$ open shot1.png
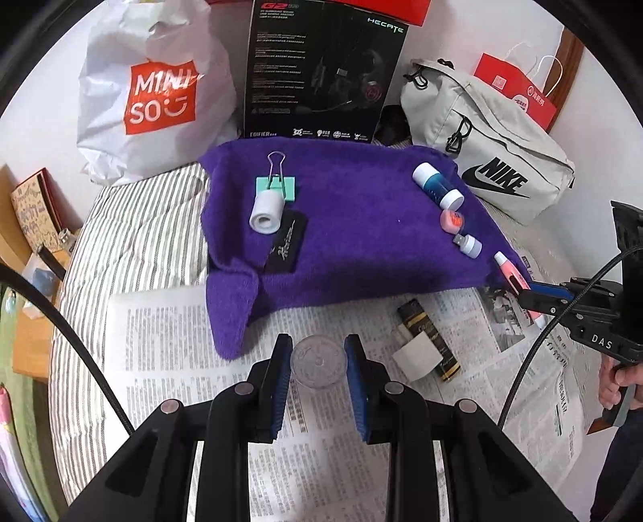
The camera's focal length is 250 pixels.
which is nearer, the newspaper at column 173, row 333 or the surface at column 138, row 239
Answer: the newspaper at column 173, row 333
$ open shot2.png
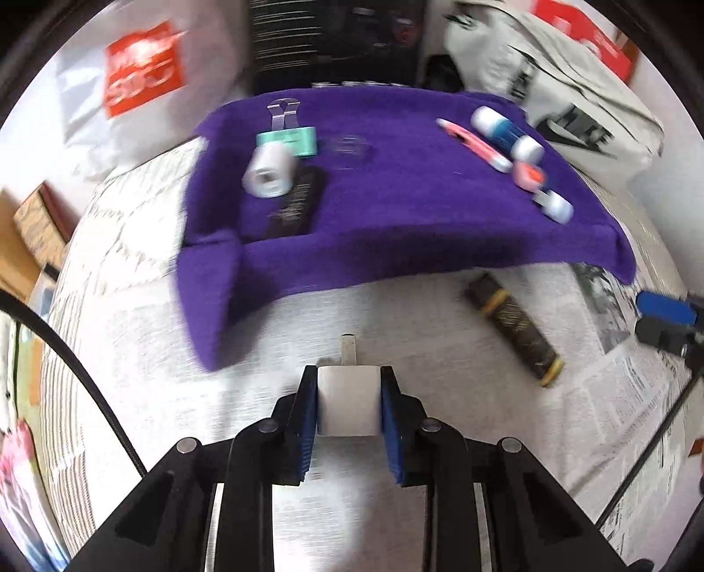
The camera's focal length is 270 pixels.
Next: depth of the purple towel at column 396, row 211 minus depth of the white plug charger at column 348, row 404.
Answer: 69 millimeters
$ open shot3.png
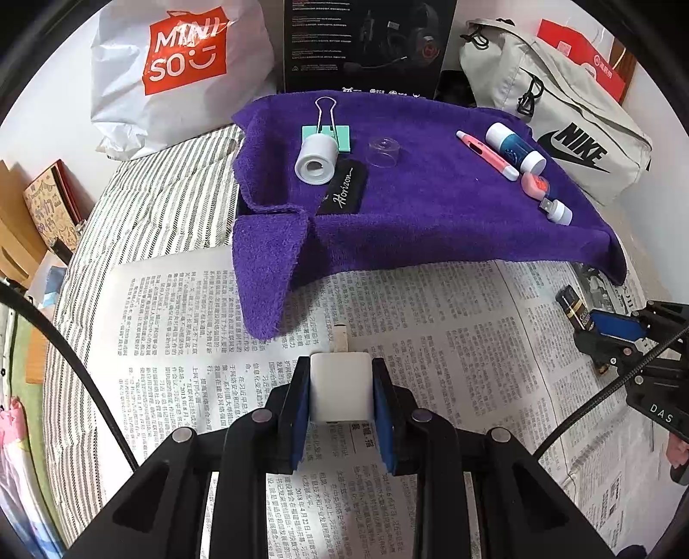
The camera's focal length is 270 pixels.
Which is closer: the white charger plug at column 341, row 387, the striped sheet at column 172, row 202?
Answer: the white charger plug
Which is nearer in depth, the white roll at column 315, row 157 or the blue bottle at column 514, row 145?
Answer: the white roll
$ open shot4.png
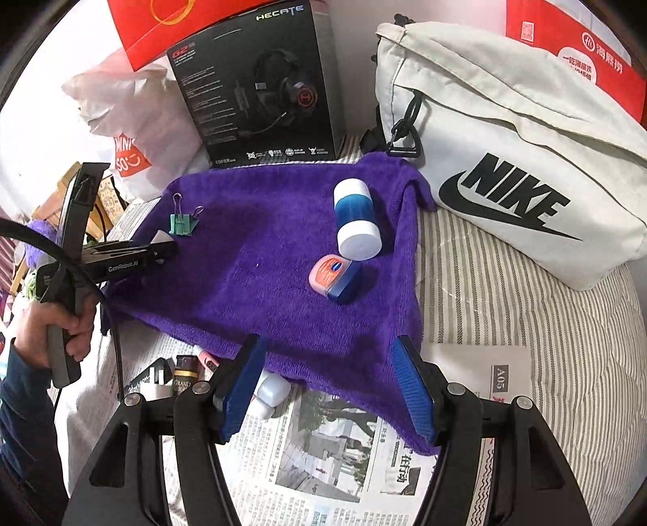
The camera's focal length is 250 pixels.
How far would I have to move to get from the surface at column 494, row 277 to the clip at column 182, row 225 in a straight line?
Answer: 352 millimeters
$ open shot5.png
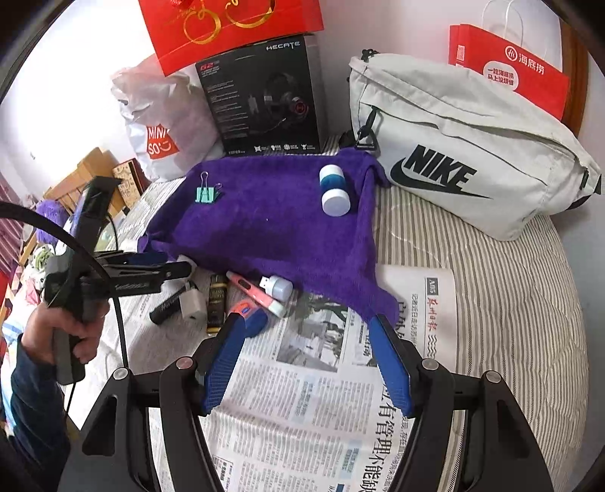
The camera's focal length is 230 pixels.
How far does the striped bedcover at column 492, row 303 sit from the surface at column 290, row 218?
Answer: 282 millimeters
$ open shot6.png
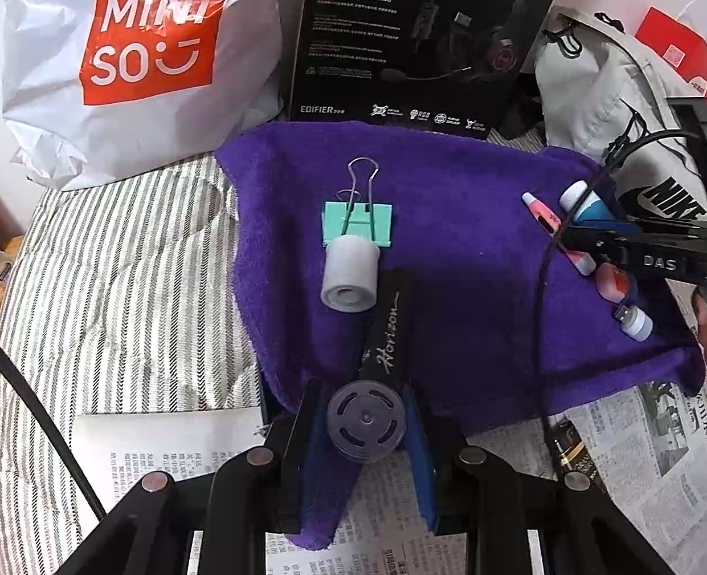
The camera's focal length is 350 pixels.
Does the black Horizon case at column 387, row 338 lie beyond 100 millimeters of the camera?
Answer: yes
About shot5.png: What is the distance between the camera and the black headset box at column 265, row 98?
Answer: 337 millimeters
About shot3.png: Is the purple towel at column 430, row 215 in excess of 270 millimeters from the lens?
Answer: no
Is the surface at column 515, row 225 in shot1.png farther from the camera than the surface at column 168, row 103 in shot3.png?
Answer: yes
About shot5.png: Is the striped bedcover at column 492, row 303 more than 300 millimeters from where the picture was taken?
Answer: no
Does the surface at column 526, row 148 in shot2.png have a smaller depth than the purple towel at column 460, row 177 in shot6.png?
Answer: yes
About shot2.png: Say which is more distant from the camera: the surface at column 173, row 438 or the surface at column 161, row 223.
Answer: the surface at column 161, row 223
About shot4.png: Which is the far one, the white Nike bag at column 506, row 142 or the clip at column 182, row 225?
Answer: the clip
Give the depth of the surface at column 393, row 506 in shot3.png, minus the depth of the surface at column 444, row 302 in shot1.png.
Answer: -131 millimeters
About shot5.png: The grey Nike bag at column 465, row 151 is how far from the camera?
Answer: 207 millimeters
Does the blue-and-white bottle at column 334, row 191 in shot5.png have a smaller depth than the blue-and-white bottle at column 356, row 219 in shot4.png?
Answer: no
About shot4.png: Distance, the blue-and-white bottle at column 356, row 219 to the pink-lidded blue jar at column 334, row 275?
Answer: 51 millimeters
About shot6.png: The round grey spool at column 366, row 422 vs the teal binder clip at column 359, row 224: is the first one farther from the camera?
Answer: no
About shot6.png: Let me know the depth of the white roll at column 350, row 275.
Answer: 172 millimeters
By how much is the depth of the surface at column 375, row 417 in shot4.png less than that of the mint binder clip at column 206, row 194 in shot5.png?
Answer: 216 millimeters
